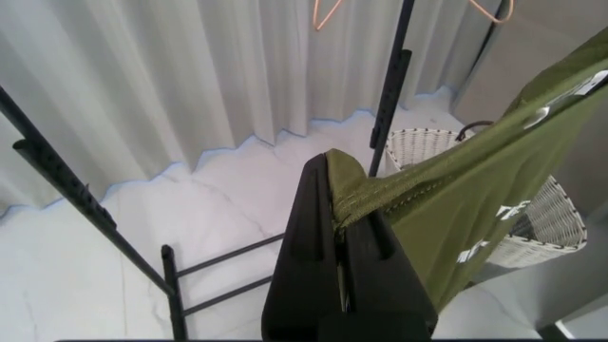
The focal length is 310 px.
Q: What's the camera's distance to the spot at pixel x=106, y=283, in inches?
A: 42.2
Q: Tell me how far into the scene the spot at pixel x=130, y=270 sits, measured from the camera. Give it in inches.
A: 43.5
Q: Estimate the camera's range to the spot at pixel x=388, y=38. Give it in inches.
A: 53.1
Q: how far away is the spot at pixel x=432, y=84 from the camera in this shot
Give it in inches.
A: 68.4
